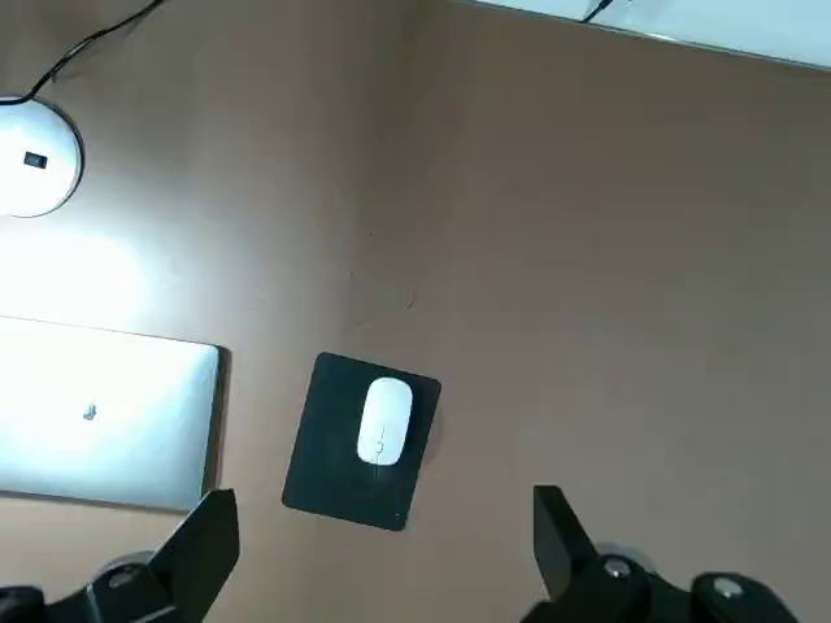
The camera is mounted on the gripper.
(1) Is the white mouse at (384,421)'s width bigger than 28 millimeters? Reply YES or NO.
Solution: YES.
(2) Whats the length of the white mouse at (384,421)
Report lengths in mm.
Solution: 109
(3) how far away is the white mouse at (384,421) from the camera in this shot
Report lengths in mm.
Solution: 631
